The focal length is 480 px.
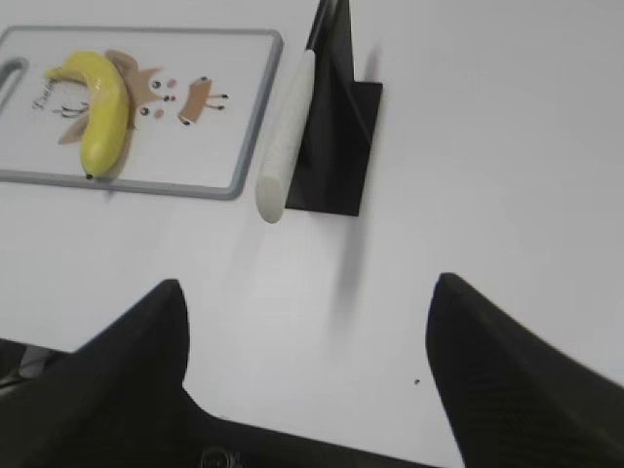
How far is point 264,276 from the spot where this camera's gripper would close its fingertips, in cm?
28.7

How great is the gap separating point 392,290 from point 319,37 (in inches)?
7.93

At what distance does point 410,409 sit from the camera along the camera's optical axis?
1.126 ft

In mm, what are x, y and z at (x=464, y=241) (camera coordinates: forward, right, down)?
(394, 124, 21)

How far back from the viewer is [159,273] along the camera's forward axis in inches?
16.44

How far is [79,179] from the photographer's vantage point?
1.541 ft

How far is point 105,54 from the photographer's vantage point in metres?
0.552

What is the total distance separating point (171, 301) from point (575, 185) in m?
0.391

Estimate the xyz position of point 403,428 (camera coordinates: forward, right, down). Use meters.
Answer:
(0.339, 0.063, 0.150)

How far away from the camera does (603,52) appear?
18.36 inches

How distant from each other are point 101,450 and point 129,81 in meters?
0.516

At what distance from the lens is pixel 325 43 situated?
352 millimetres

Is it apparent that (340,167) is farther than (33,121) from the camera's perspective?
No

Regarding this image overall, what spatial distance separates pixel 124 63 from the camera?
541 millimetres

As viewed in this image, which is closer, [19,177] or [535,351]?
[535,351]

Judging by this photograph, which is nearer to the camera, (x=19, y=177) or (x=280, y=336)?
(x=280, y=336)

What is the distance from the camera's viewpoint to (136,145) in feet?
1.581

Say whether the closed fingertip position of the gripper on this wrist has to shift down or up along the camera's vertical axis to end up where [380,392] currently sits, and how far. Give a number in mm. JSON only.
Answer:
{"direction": "down", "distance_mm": 103}

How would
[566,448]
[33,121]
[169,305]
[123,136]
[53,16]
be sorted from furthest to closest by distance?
1. [53,16]
2. [33,121]
3. [123,136]
4. [169,305]
5. [566,448]

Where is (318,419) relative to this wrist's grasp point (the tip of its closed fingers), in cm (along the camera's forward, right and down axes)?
(22.7, 0.4, 12.2)

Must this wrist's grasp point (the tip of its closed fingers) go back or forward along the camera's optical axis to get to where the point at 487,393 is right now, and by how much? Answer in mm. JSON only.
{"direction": "back", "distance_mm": 33}

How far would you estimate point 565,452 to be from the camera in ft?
0.201

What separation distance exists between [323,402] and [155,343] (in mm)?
280

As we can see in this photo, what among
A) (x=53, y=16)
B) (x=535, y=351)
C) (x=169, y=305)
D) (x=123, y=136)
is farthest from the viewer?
(x=53, y=16)

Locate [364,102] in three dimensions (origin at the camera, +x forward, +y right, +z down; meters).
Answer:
(0.470, 0.049, -0.111)

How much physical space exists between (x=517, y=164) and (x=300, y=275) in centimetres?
21.2

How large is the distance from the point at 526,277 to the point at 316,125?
0.201m
